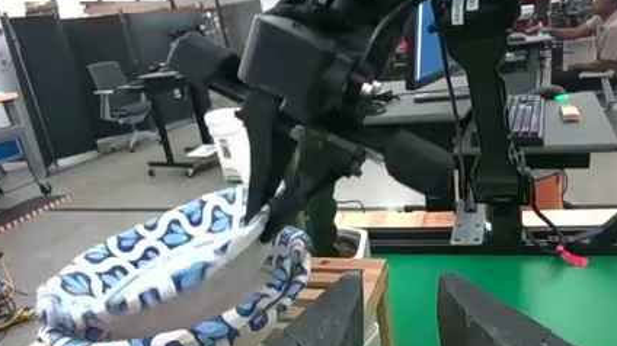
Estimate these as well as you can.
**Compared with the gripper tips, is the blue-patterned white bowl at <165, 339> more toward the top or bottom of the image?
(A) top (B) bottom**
(B)

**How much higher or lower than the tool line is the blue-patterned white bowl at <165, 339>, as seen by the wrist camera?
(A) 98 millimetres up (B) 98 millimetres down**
(B)

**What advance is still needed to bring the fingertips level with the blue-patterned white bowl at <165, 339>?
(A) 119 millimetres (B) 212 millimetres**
(A)

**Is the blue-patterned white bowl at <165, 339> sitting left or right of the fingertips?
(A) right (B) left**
(B)

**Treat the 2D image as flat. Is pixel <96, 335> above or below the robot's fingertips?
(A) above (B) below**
(B)

